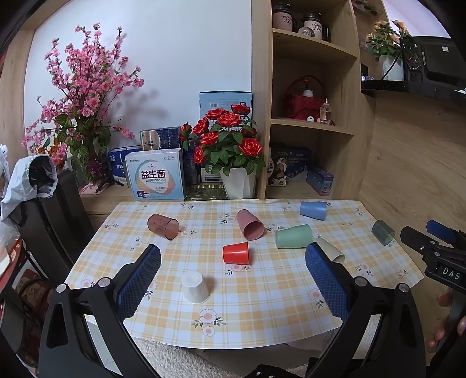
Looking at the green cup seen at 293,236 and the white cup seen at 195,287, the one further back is the green cup.
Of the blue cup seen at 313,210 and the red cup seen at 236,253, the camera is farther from the blue cup.
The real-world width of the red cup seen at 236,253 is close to seven centimetres.
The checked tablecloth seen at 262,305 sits thirty-five centimetres from the camera.
